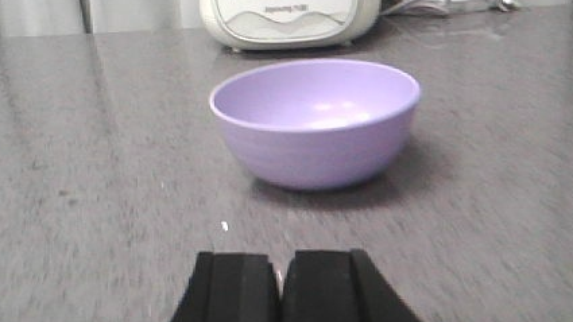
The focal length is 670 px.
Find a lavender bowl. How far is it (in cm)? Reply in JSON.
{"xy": [363, 100], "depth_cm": 46.4}
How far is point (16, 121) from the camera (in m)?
0.58
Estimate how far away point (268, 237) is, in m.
0.37
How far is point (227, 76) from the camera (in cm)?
66.0
